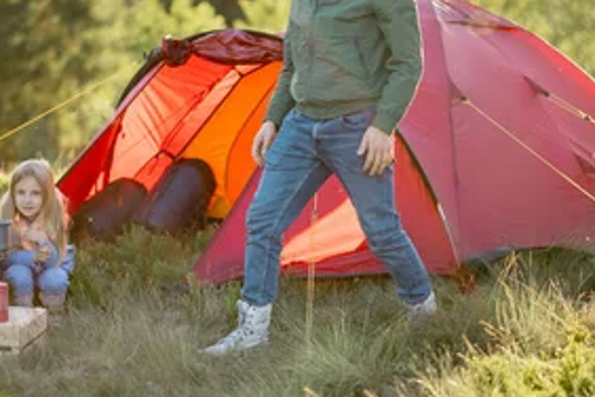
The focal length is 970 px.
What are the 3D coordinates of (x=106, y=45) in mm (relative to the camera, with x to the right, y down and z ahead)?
(-5461, -4375, 27332)

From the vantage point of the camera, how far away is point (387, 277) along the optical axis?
5484 millimetres

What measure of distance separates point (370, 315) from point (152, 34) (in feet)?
63.2

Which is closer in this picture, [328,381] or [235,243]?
[328,381]

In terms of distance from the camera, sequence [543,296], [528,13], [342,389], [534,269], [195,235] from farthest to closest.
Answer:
[528,13] → [195,235] → [534,269] → [543,296] → [342,389]

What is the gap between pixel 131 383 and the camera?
12.5 ft

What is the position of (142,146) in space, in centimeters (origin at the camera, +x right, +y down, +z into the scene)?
(-122, -41, 755)

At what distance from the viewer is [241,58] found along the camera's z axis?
605 centimetres

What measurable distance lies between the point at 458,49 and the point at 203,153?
2697 millimetres

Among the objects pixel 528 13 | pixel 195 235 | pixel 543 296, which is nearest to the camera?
pixel 543 296

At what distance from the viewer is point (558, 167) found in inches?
228

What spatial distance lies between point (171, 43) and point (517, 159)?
2.26 meters

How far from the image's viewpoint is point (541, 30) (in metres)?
24.9

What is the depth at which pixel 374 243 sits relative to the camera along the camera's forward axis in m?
4.22

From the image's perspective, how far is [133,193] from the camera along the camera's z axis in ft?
23.3

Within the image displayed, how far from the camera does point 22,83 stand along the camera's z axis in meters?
25.8

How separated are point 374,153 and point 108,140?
3.35 metres

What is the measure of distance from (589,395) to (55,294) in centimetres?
268

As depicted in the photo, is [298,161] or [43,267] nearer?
[298,161]

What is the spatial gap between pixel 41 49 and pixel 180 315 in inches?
887

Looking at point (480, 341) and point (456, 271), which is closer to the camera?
point (480, 341)

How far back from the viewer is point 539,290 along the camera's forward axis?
16.2 feet

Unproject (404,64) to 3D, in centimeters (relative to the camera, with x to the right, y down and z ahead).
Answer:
(43, -54, 396)
